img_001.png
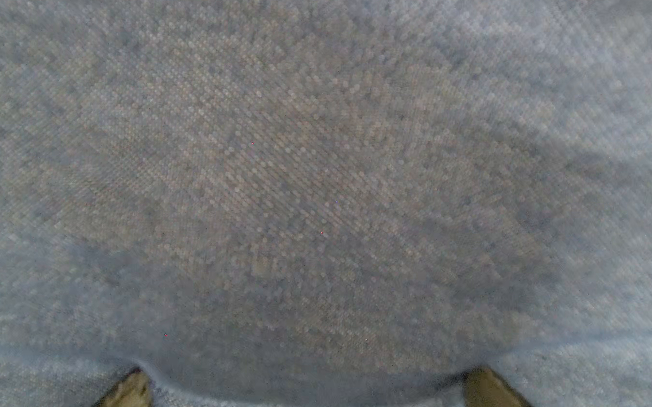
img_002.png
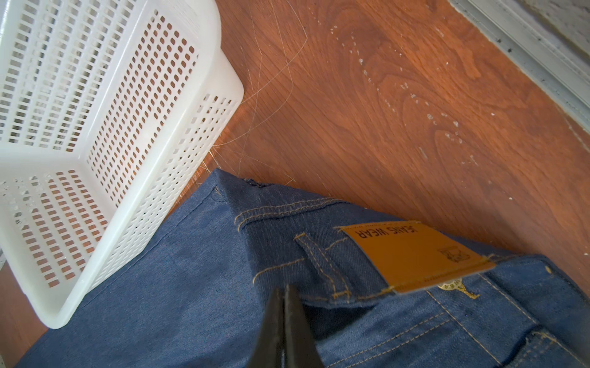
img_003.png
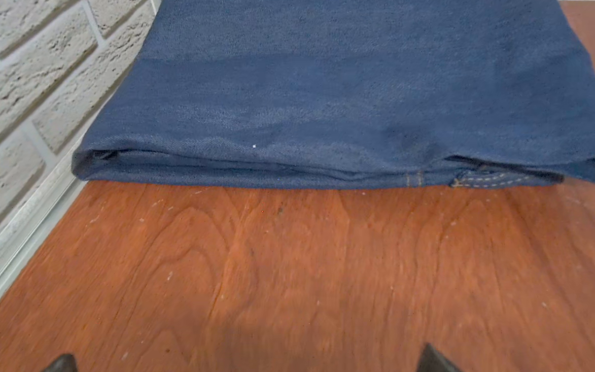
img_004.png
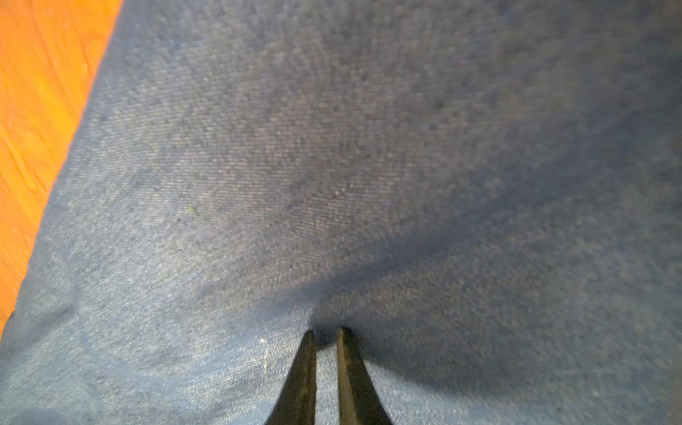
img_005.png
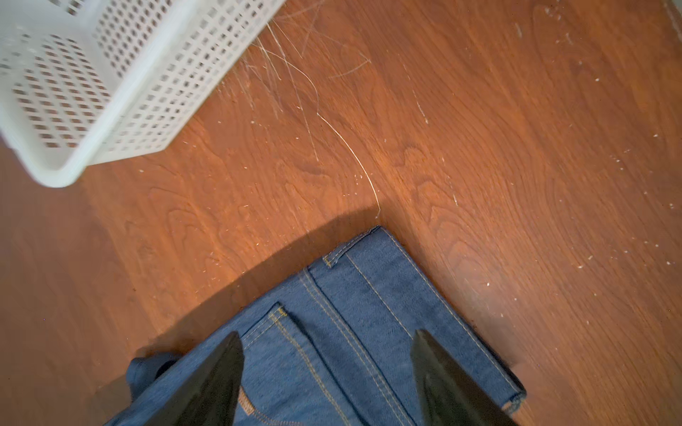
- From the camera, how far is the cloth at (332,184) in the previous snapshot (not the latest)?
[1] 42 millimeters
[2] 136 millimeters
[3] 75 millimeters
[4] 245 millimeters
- 3
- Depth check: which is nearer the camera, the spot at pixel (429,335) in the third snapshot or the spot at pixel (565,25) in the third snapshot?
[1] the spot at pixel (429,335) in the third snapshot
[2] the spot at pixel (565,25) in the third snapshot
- 1
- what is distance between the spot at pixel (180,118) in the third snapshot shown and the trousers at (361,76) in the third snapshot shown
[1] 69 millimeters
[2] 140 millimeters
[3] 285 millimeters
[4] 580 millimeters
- 2
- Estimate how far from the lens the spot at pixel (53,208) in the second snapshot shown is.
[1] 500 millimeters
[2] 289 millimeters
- 2
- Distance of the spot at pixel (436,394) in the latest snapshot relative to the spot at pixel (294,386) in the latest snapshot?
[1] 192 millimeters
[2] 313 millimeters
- 1
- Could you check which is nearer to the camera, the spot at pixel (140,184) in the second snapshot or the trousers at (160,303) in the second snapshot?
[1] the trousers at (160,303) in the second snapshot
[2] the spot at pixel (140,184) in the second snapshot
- 2
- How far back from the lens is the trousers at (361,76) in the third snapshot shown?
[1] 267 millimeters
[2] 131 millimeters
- 1
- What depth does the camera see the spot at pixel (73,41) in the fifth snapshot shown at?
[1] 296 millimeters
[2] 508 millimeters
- 1
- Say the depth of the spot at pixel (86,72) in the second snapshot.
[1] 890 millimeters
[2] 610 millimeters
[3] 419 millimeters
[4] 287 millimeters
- 4
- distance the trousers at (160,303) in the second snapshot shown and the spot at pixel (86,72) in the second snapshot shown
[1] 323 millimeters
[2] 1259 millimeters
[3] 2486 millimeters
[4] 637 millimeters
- 1
